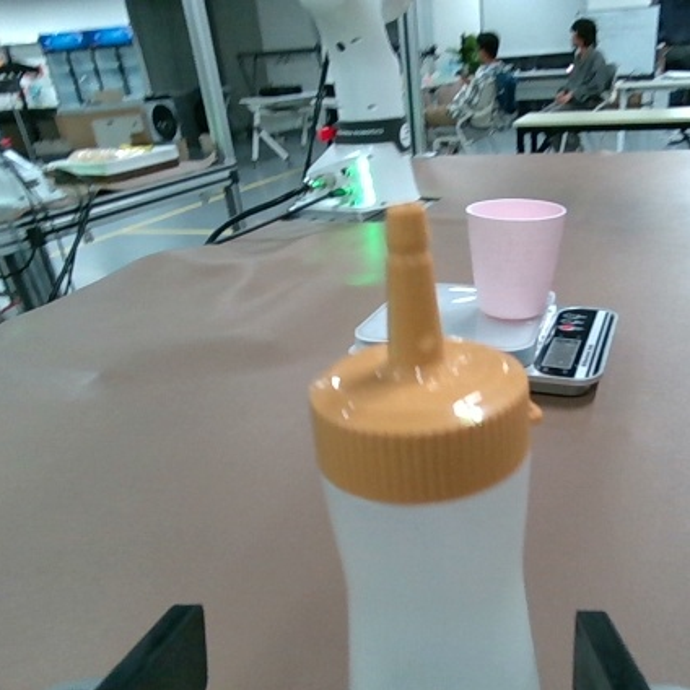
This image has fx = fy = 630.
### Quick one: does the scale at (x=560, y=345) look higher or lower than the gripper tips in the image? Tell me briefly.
In the image, the scale at (x=560, y=345) appears higher than the gripper tips.

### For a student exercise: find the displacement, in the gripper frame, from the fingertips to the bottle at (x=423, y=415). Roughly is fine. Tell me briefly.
Move the gripper 1cm right, 6cm up and 3cm back.

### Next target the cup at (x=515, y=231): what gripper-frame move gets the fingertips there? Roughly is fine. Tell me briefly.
Roughly 7cm right, 14cm up and 31cm forward.

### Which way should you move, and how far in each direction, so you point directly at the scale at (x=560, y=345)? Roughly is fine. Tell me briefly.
Shift 11cm right and 6cm up.

